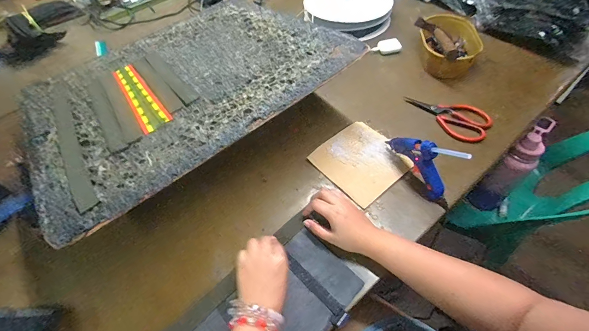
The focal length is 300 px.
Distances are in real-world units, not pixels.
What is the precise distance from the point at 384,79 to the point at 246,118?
0.437 metres

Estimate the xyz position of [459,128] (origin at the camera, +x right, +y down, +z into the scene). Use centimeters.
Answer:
(35.1, -8.0, 64.8)

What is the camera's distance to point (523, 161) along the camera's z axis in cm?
72.0

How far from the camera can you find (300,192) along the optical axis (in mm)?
580

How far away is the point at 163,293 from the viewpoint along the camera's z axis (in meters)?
0.486

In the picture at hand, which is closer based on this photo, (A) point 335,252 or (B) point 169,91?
(A) point 335,252

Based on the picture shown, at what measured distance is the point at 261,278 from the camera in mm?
424

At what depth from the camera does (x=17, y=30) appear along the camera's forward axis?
0.986 meters

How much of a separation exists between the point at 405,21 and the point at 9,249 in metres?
1.171

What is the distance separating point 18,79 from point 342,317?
1.174 metres

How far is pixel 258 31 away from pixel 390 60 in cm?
35.7

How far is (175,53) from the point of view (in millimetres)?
677

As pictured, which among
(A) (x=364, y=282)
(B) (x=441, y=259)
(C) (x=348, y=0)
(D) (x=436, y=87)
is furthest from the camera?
(C) (x=348, y=0)

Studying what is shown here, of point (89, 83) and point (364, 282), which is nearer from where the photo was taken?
point (364, 282)

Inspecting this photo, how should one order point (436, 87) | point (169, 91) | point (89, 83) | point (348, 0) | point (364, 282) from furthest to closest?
point (348, 0) → point (436, 87) → point (89, 83) → point (169, 91) → point (364, 282)

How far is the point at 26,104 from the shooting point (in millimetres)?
660

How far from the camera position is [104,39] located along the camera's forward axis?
0.991 m

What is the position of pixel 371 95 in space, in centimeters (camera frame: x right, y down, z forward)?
(18.8, -17.0, 74.5)

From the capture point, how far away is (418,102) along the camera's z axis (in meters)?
0.686

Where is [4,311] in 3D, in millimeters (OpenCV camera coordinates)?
(-467, 235, 491)

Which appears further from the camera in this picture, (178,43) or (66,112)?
(178,43)

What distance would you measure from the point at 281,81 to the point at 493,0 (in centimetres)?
65.1

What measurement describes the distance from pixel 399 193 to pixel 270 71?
32.5 cm
